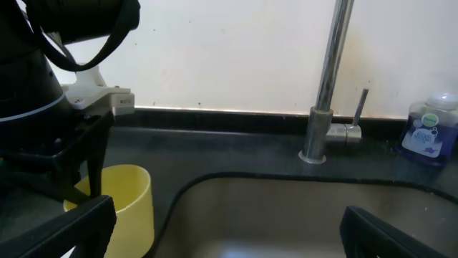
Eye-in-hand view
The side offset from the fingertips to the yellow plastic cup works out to 0.119 m left.
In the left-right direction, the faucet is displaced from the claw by 0.159 m right.
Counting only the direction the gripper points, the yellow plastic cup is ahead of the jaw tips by 0.137 m.
